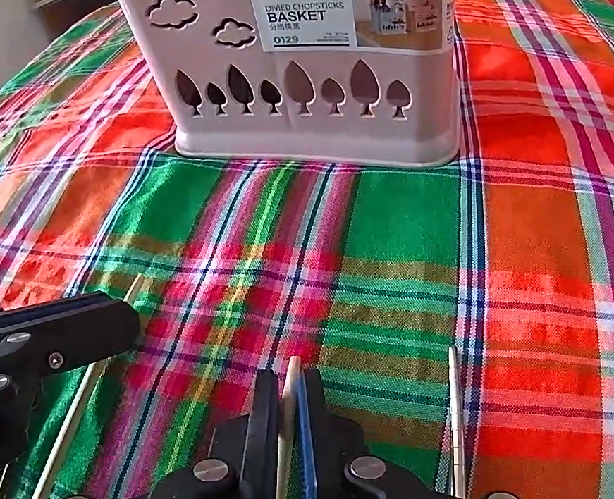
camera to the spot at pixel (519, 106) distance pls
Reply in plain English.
20.1 cm.
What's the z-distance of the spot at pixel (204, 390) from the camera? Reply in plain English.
13.2 cm from the camera.
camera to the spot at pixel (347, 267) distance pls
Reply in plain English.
Looks like 15.6 cm.
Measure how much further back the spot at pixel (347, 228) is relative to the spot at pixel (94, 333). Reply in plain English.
The spot at pixel (347, 228) is 3.9 cm farther back.
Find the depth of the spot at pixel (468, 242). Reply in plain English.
It's roughly 15.3 cm from the lens.
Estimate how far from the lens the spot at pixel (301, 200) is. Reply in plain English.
It's 17.8 cm away.
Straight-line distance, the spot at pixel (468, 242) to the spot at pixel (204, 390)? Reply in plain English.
Close to 10.7 cm.
